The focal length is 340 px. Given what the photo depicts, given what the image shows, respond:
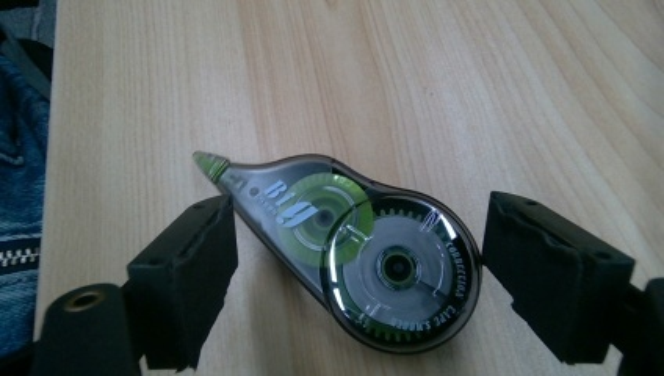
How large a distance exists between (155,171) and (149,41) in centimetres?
6.3

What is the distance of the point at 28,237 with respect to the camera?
0.428 feet

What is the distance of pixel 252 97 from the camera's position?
138 mm

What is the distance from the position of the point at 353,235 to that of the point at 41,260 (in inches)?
4.49

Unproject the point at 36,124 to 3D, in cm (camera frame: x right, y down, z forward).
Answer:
(-15.3, -3.3, 17.6)

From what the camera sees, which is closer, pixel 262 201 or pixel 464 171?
pixel 262 201

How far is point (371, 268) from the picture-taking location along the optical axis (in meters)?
0.084

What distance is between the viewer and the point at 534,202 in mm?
81

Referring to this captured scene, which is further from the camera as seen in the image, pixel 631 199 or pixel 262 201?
pixel 631 199

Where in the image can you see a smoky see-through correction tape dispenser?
(368,253)

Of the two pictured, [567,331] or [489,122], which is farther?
[489,122]

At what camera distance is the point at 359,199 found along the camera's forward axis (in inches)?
3.55

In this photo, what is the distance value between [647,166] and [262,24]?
0.162 metres

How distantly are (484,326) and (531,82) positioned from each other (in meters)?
0.097

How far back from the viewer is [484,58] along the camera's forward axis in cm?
14.1

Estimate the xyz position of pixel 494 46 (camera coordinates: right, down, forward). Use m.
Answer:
(0.069, -0.060, 0.143)

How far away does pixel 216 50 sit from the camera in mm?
146

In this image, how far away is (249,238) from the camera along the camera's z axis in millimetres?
120
